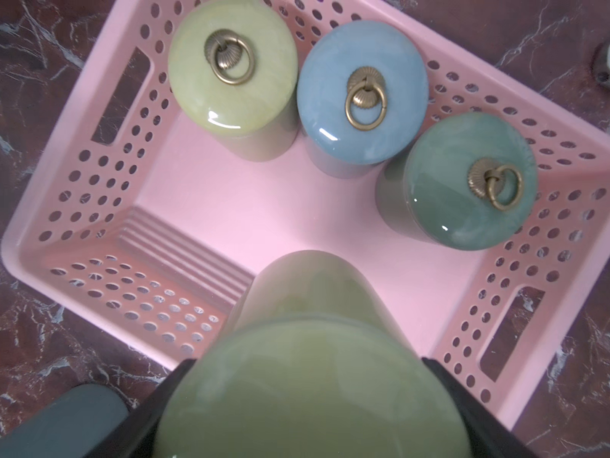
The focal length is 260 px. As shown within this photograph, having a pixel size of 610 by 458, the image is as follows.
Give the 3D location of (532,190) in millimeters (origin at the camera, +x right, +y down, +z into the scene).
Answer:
(137, -22, 153)

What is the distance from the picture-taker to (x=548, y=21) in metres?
0.232

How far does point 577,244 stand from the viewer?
0.552ft

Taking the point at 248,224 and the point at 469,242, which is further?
the point at 248,224

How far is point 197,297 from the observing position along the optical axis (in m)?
0.245

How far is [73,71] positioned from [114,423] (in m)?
0.311

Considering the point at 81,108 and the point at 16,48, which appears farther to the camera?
the point at 16,48

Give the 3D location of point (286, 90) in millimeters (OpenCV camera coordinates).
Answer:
(-11, -77, 152)

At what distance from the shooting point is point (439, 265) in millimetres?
241

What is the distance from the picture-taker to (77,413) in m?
0.224

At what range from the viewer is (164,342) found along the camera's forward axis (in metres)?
0.176

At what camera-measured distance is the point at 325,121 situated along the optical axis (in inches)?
5.94

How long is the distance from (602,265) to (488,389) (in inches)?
4.05

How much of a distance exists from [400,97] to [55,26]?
0.326 meters

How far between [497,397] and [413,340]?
7.9cm

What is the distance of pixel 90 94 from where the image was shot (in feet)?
0.534

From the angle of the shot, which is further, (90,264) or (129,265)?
(129,265)
